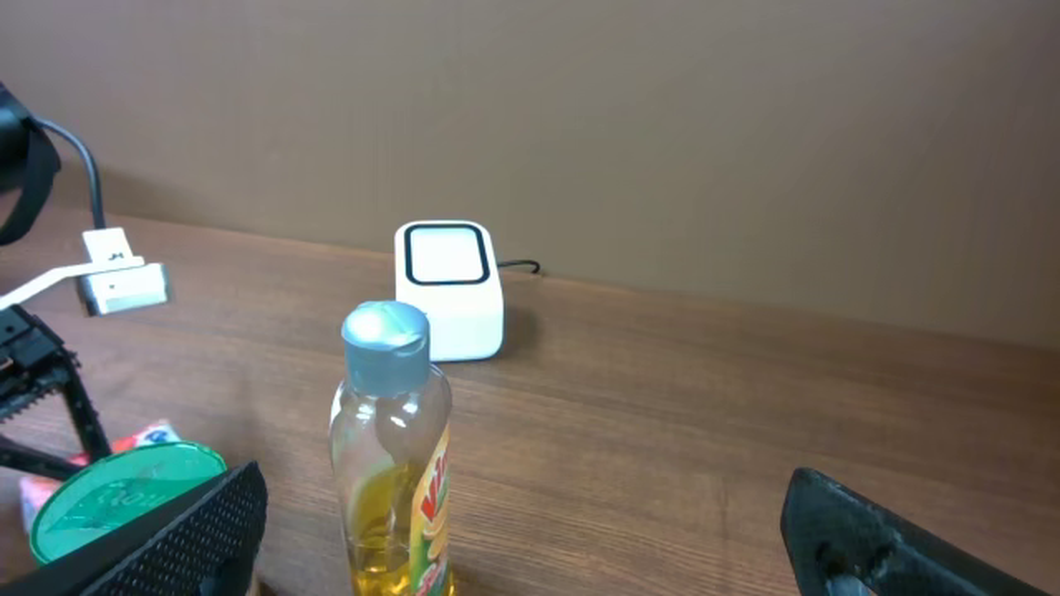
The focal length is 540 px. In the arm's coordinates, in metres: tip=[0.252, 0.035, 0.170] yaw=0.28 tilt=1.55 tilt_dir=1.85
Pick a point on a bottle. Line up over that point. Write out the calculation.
Bottle: pixel (395, 398)
Going straight down, the gripper lands: below the image
Gap right in the image ≈ -0.044 m
Gap up in the image ≈ 0.089 m
Image right, in the arm's axes = (cos(yaw), sin(yaw)) = (cos(0.28), sin(0.28)) = (0.961, 0.276)
Image up, in the arm's axes = (-sin(yaw), cos(yaw)) = (-0.276, 0.961)
Move = gap right × image right + gap up × image up = -0.044 × (0.961, 0.276) + 0.089 × (-0.276, 0.961) = (-0.067, 0.073) m
Target = tip + move = (0.252, 0.035) + (-0.067, 0.073) = (0.185, 0.108) m
Distance to move = √((-0.067)² + 0.073²) = 0.099 m
Lined up already (within 0.02 m)? 0.099 ≥ 0.02, so no
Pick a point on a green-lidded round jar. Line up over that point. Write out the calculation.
Green-lidded round jar: pixel (138, 479)
Going straight down, the gripper lands: below the image
Gap right in the image ≈ -0.153 m
Gap up in the image ≈ 0.094 m
Image right, in the arm's axes = (cos(yaw), sin(yaw)) = (cos(0.28), sin(0.28)) = (0.961, 0.276)
Image up, in the arm's axes = (-sin(yaw), cos(yaw)) = (-0.276, 0.961)
Move = gap right × image right + gap up × image up = -0.153 × (0.961, 0.276) + 0.094 × (-0.276, 0.961) = (-0.173, 0.048) m
Target = tip + move = (0.252, 0.035) + (-0.173, 0.048) = (0.079, 0.083) m
Distance to move = √((-0.173)² + 0.048²) = 0.180 m
Lined up already (within 0.02 m)? 0.180 ≥ 0.02, so no
